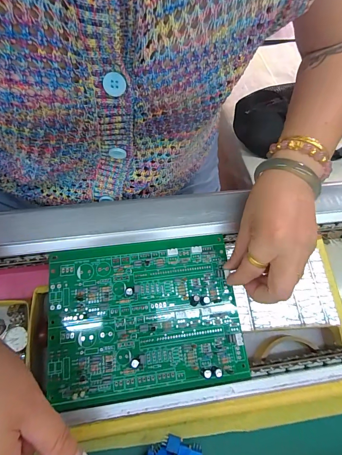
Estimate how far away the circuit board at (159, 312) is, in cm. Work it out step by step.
Opposite edges: (46, 334), (236, 303)
Physical size ≈ 18.4 cm
Apparent size = √((236 - 46)² + (334 - 303)²) = 193 px
Focal length ≈ 280 px
Depth = focal length · physical size / apparent size = 280 · 18.4 / 193 = 26.7 cm
